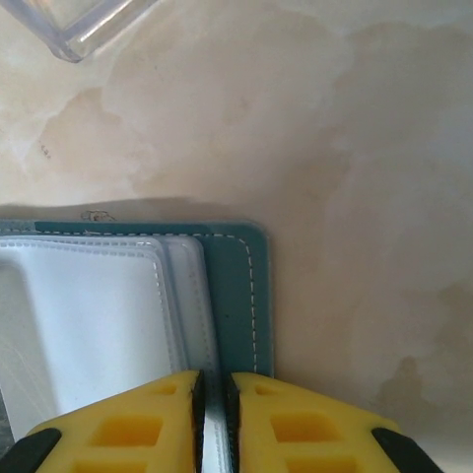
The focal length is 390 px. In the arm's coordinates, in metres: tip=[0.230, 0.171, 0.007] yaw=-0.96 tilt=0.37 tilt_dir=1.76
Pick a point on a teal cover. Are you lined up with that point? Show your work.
Teal cover: pixel (240, 286)
Going straight down, the gripper lands at: (218, 387)
Error right in the image ≈ 0.005 m
Error up in the image ≈ 0.027 m
Image right, in the arm's axes = (cos(yaw), sin(yaw)) = (cos(-0.96), sin(-0.96)) = (0.574, -0.819)
Image up, in the arm's axes = (-sin(yaw), cos(yaw)) = (0.819, 0.574)
Move = error right × image right + error up × image up = 0.005 × (0.574, -0.819) + 0.027 × (0.819, 0.574) = (0.025, 0.011) m
Goal = tip + move = (0.230, 0.171) + (0.025, 0.011) = (0.255, 0.182) m
Distance to move = √(0.025² + 0.011²) = 0.027 m
Lined up (within 0.02 m)? 0.027 ≥ 0.02, so no
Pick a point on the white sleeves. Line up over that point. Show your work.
White sleeves: pixel (78, 315)
Going straight down, the gripper lands at: (218, 387)
Error right in the image ≈ -0.034 m
Error up in the image ≈ 0.015 m
Image right, in the arm's axes = (cos(yaw), sin(yaw)) = (cos(-0.96), sin(-0.96)) = (0.574, -0.819)
Image up, in the arm's axes = (-sin(yaw), cos(yaw)) = (0.819, 0.574)
Move = error right × image right + error up × image up = -0.034 × (0.574, -0.819) + 0.015 × (0.819, 0.574) = (-0.007, 0.036) m
Goal = tip + move = (0.230, 0.171) + (-0.007, 0.036) = (0.223, 0.207) m
Distance to move = √((-0.007)² + 0.036²) = 0.037 m
Lined up to begin with (within 0.02 m)? 0.037 ≥ 0.02, so no
